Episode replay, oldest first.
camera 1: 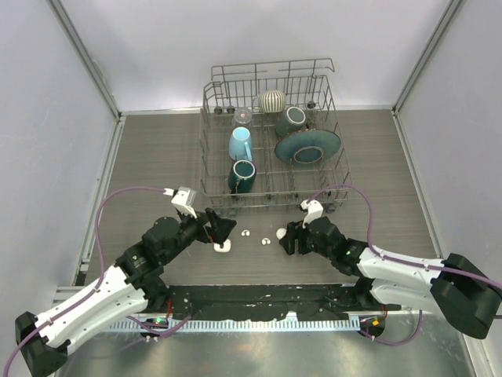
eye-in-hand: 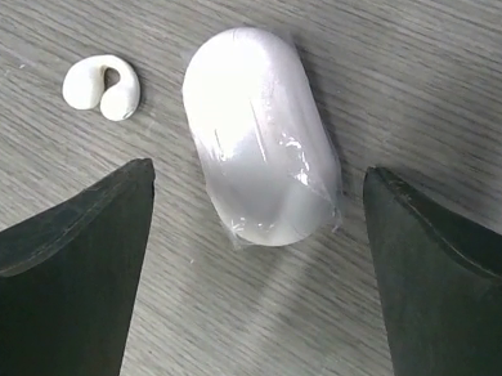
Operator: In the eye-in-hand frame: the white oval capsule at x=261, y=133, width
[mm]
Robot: Approximately 38mm.
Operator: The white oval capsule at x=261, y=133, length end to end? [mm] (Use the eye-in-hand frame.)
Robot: Approximately 66mm.
